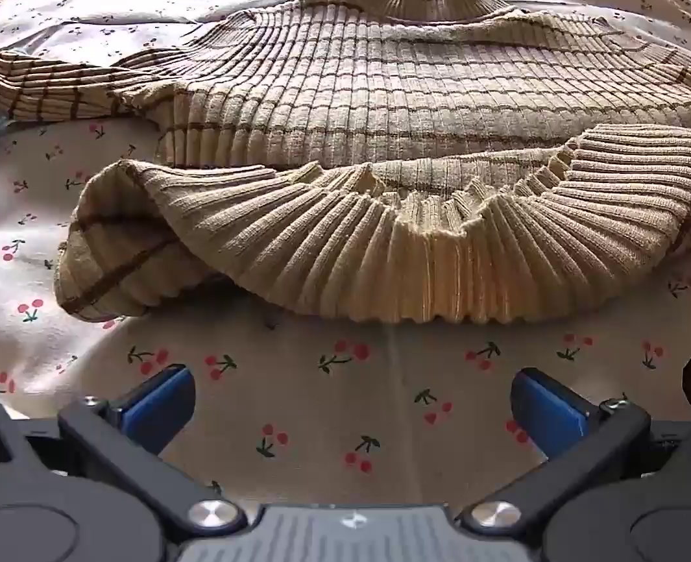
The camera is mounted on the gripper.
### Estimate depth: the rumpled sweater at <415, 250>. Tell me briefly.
Roughly 143 millimetres.

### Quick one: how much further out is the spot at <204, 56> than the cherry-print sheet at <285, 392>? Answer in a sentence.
I'd say 179 millimetres.

